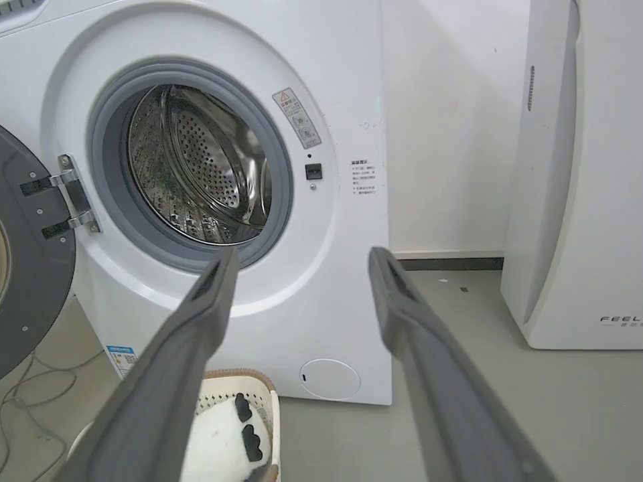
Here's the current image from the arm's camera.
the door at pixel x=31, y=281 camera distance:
477 millimeters
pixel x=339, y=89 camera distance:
387 millimeters
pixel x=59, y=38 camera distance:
408 millimeters
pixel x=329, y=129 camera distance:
410 millimeters
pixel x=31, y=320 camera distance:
489 millimeters
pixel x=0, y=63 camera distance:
432 millimeters
